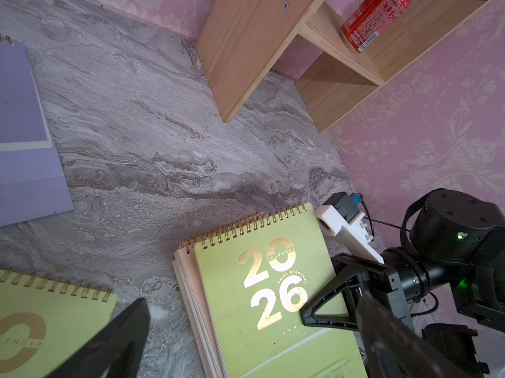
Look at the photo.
Along the gripper's pointing direction, the pink calendar at (x=188, y=284) lies ahead of the fingertips by 101 mm.
The lateral correction needed for the pink calendar at (x=188, y=284) is to the left.
